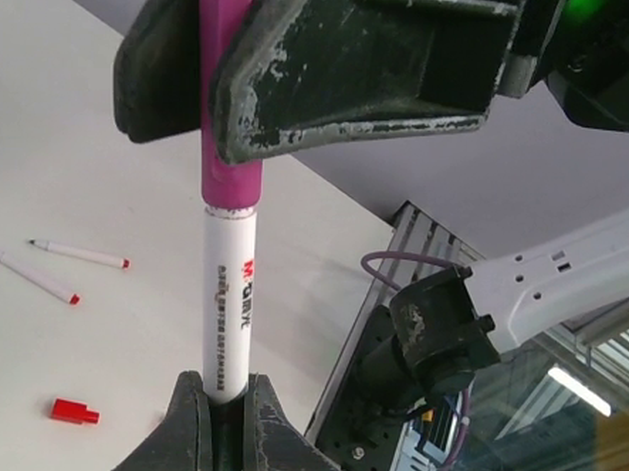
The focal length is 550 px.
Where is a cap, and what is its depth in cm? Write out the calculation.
Pixel: (67, 410)
Opposite edges: (52, 408), (98, 416)
Span in pixels = sqrt((98 - 52)^2 + (416 - 408)^2) = 47 px
Actual span ≈ 3.4 cm
Depth = focal length * actual span / span in pixels = 550 * 3.4 / 47 = 39.8 cm
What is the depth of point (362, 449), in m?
0.495
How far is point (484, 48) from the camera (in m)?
0.118
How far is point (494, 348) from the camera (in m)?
0.417
